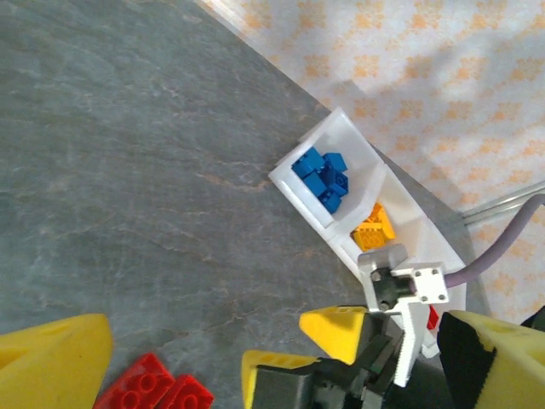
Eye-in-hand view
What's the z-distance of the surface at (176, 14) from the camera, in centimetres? 49.9 cm
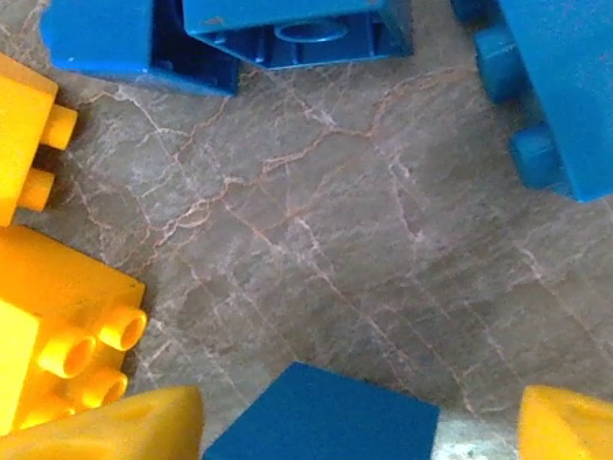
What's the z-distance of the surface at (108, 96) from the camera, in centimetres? 12.7 cm
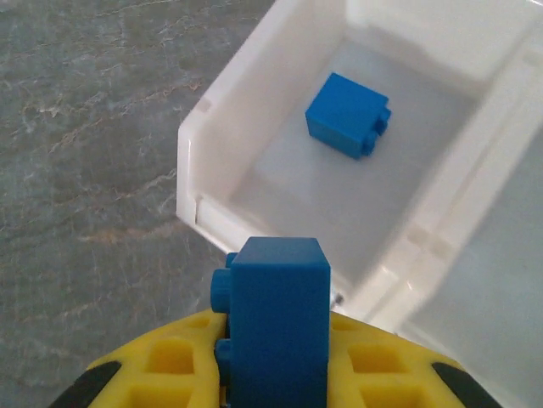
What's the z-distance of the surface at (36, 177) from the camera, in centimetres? 26.5 cm
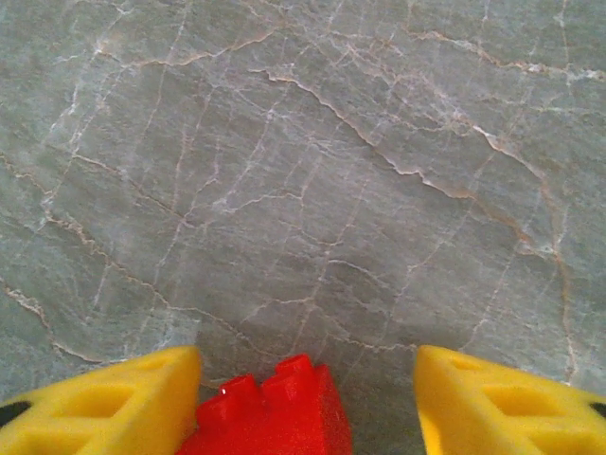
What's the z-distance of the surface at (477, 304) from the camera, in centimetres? 10.2 cm
